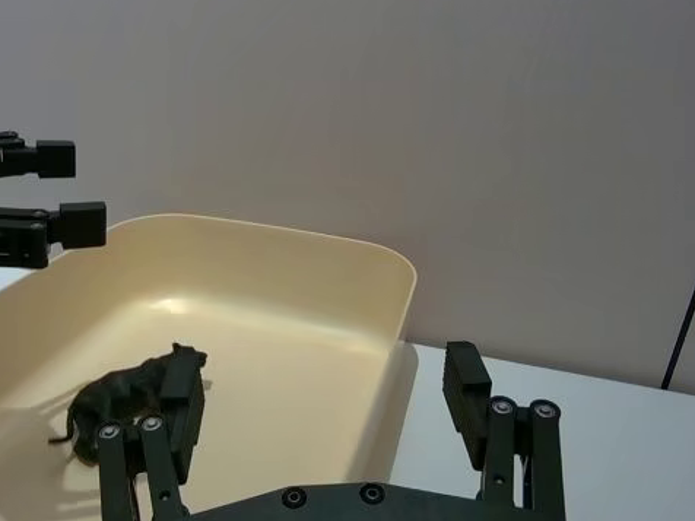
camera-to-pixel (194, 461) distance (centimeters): 34.3
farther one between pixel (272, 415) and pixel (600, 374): pixel (600, 374)
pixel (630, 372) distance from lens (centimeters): 45.2
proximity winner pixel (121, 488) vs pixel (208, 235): pixel (121, 488)
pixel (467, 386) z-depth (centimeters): 16.4
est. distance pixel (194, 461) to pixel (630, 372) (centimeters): 32.8
